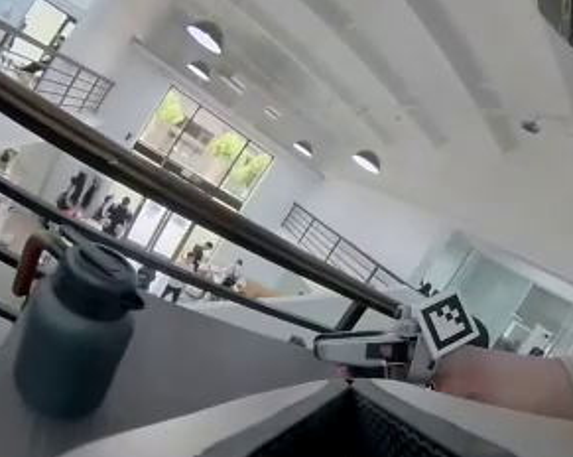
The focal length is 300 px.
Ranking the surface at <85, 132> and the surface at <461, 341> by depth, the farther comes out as the surface at <85, 132>.
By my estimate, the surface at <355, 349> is 32.6 cm from the camera.
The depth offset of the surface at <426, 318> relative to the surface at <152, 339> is -28.5 cm.
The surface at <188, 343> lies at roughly 64.2 cm from the camera.
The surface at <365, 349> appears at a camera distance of 32.1 cm.
